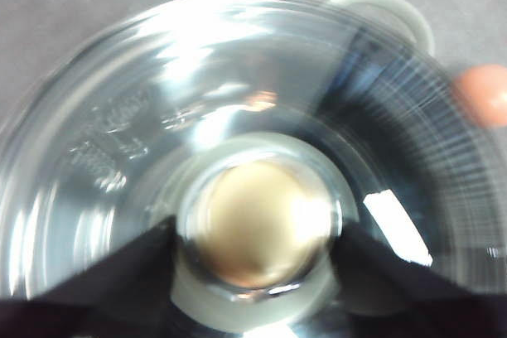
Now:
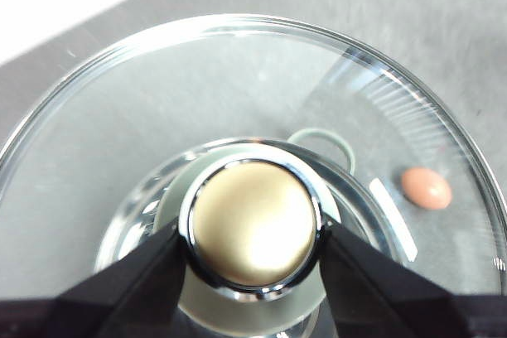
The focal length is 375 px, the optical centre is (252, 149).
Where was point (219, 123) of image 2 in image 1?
out of view
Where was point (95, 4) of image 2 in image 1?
out of view
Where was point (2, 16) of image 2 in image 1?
out of view
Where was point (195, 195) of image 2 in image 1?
moved
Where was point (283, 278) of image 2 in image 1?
moved
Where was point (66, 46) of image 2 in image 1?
out of view
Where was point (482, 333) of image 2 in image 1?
on the gripper
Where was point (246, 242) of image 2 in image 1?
moved
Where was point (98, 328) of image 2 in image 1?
on the gripper
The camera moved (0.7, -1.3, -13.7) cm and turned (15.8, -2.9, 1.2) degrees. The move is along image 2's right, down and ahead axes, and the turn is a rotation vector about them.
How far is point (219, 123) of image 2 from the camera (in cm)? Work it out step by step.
Match in image 1: out of view, so can't triangulate
Depth by eye ≈ 52.0 cm
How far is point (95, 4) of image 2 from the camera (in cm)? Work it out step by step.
Match in image 1: out of view, so can't triangulate
Depth by eye ≈ 62.9 cm
